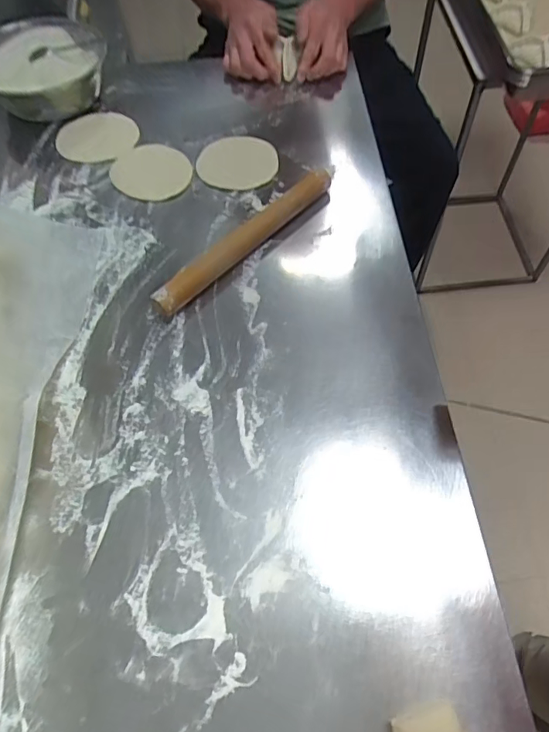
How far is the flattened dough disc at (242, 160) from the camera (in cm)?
72.7
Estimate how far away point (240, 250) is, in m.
0.628
